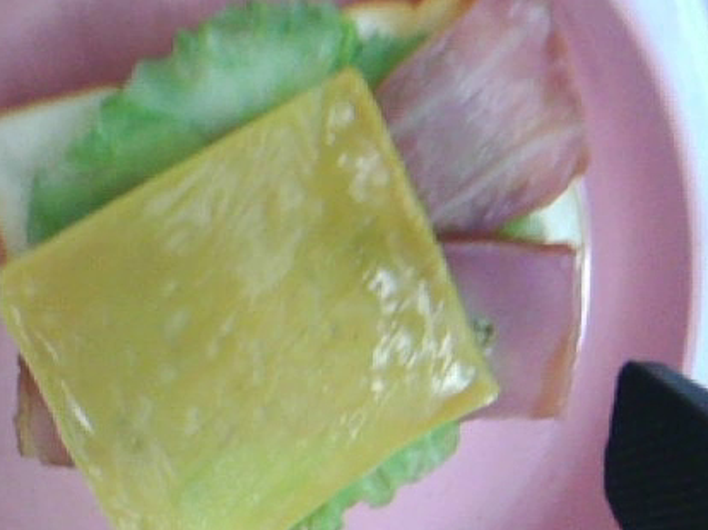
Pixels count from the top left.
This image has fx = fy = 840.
the half-built bread-lettuce-bacon sandwich est. width (mm): 138
the half-built bread-lettuce-bacon sandwich depth (from camera) (mm): 170
